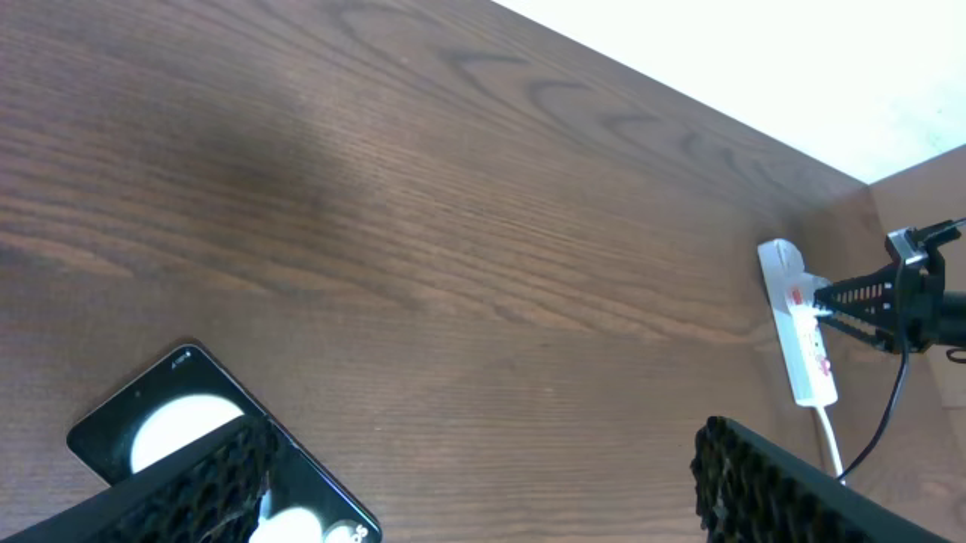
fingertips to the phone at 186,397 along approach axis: 136 mm
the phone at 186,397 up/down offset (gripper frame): down 105 mm
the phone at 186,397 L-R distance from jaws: left 163 mm
